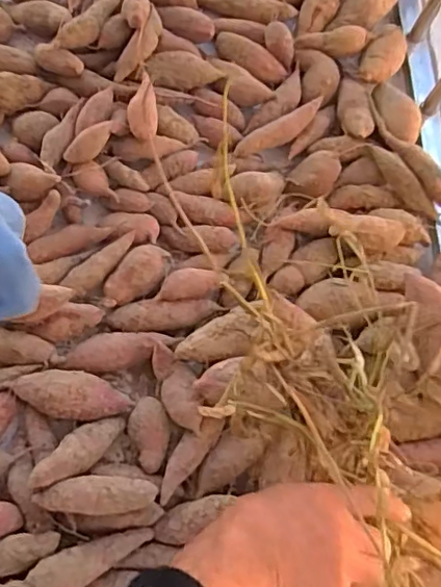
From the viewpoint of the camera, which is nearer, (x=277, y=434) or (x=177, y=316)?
(x=277, y=434)

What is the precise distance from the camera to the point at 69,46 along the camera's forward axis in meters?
0.76

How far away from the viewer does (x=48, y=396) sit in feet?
2.13

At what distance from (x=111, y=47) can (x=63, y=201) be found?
24.4 centimetres

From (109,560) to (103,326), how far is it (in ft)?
0.82

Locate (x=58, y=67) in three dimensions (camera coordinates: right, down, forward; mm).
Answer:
(-223, -313, 759)

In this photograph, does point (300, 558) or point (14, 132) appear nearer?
point (300, 558)

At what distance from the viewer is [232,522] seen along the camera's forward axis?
0.47m

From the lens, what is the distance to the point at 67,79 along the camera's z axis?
77.4 centimetres

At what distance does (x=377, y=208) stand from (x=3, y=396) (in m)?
0.52

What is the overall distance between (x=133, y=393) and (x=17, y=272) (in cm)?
36.2

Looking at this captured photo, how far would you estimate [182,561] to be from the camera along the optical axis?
433 mm

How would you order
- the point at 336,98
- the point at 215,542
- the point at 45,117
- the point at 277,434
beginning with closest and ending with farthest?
the point at 215,542
the point at 277,434
the point at 45,117
the point at 336,98

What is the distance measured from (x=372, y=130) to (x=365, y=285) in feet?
0.74

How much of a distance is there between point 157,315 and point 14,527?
26.8 cm

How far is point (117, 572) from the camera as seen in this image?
62.6 cm

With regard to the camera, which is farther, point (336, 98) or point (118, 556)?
point (336, 98)

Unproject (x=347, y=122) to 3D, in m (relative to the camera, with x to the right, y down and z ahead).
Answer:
(0.172, -0.235, 0.796)

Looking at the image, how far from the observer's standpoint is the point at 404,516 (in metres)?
0.54

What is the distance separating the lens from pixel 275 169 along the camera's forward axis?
79.5 cm

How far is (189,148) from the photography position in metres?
0.78

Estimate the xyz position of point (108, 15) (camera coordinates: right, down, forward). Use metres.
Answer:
(-0.160, -0.401, 0.789)

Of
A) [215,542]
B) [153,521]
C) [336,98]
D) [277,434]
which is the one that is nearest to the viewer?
[215,542]
